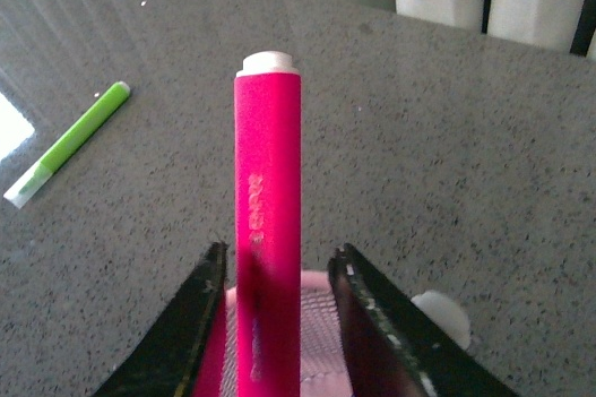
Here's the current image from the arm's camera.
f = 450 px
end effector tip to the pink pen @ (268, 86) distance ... 3.7 cm
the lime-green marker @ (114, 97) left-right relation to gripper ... left
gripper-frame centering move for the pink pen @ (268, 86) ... 0.1 cm to the left, then 3.4 cm up
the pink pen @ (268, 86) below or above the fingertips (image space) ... above
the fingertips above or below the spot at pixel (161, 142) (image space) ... below
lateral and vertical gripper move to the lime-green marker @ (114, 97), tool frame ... 10.9 cm to the left, then 7.7 cm down
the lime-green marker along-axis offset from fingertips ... 27.1 cm
